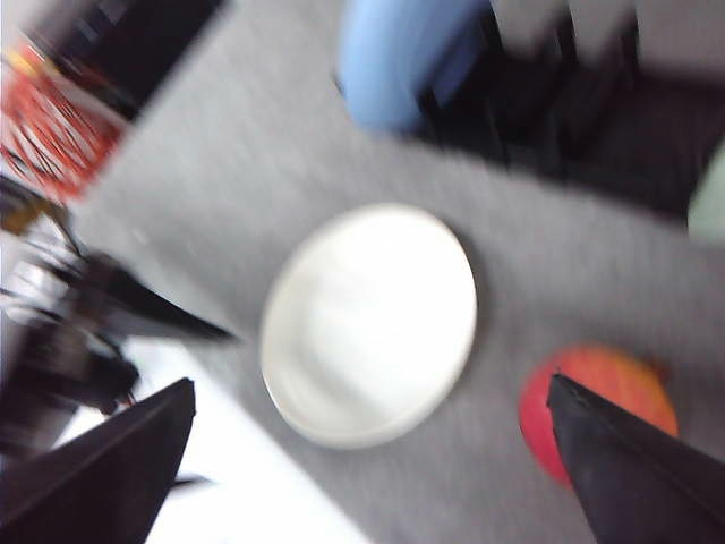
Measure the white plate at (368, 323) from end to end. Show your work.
Physical span: about 20.3 cm
Opposite edges: (281, 413), (456, 239)
Span in pixels = sqrt((456 - 281)^2 + (413 - 239)^2) = 247 px
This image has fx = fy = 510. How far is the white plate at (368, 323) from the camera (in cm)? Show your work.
Distance from the camera = focal length * physical span / span in pixels = 510 * 20.3 / 247 = 41.9 cm
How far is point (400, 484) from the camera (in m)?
0.372
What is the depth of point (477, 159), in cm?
45.4
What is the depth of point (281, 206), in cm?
57.0
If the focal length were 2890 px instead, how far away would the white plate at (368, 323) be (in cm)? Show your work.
Distance from the camera = focal length * physical span / span in pixels = 2890 * 20.3 / 247 = 237.5 cm
